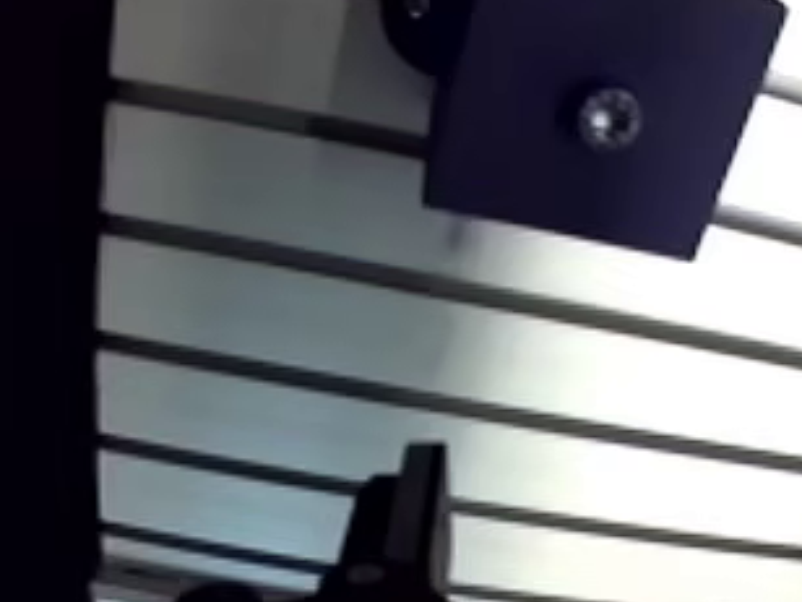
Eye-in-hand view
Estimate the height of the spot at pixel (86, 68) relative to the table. roughly 0.0 cm
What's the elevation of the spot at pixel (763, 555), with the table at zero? roughly 0.0 cm
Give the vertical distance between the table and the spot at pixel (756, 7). roughly 7.1 cm
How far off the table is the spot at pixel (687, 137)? roughly 7.1 cm
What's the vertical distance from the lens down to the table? roughly 29.9 cm
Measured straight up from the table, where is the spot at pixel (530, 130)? roughly 7.1 cm
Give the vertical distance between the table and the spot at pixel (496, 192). roughly 7.0 cm
